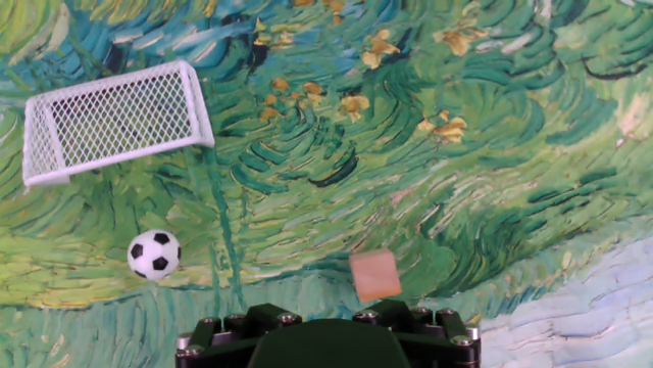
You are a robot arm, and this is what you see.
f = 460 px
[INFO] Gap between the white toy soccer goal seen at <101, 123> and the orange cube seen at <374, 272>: 5.1in
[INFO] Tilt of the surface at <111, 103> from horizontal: 1°
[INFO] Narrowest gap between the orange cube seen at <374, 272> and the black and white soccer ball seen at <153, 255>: 4.8in
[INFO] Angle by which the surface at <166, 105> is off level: 24°
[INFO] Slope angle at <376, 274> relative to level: 6°
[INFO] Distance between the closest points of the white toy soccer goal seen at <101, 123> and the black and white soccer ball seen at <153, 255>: 1.9in
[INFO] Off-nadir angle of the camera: 3°
